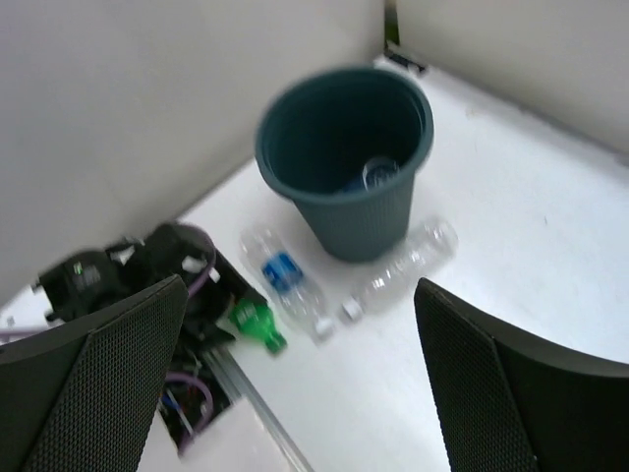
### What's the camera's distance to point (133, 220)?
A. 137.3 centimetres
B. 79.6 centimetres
B

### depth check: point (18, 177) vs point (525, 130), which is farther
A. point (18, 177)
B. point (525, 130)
B

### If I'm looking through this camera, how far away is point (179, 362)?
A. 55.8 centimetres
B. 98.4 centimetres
A

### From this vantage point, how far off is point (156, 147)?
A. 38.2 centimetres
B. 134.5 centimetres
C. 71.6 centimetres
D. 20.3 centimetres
C

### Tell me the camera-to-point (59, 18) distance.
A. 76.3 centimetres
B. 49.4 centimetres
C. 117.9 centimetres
B

